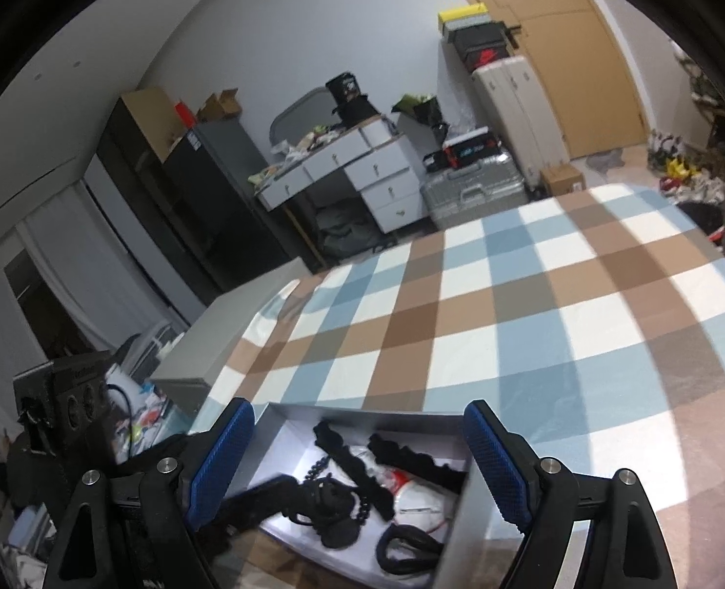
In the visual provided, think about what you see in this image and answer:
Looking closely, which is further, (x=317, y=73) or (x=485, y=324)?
(x=317, y=73)

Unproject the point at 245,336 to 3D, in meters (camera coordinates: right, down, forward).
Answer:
(-0.207, 0.073, 0.502)

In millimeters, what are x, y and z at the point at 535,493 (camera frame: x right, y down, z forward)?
(46, 51, 56)

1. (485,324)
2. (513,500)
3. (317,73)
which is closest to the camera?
(513,500)

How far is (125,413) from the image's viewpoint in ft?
2.893

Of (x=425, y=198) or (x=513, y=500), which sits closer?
(x=513, y=500)

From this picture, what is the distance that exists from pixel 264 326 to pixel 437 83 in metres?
1.838

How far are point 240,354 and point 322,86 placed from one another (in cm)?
192.8

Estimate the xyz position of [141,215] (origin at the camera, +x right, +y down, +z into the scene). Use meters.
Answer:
(-2.079, -0.800, 2.217)

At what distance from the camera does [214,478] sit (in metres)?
0.068

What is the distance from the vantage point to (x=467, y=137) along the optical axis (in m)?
1.128

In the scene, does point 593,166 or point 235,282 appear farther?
point 235,282

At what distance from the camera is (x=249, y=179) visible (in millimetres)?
1893

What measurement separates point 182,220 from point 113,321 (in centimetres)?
146.0

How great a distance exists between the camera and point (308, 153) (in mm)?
1627

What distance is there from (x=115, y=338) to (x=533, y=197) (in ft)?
12.326

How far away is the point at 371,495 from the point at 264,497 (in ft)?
0.296

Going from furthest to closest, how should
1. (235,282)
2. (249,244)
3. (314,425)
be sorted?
1. (235,282)
2. (249,244)
3. (314,425)

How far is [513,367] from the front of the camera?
213mm

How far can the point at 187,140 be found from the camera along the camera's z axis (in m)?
1.610

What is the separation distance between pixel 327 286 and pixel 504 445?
1.614 feet

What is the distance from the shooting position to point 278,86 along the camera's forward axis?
5.696 ft

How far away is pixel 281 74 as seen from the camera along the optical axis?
167.6cm
